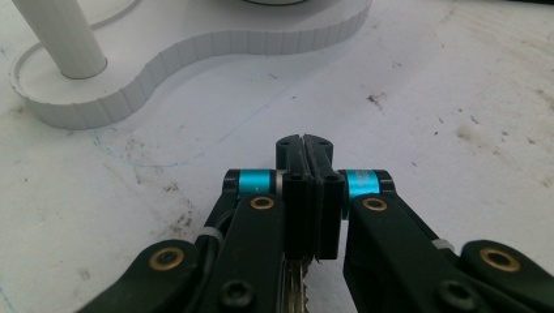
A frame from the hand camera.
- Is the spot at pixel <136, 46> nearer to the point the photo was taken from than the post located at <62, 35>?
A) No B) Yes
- A)
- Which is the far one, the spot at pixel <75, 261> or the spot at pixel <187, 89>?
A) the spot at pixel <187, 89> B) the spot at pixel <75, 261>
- A)
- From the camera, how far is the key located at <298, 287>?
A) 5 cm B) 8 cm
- B)
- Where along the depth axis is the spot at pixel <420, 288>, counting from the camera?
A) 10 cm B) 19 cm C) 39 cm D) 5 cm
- D)
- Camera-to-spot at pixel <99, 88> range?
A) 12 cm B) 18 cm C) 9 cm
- A)
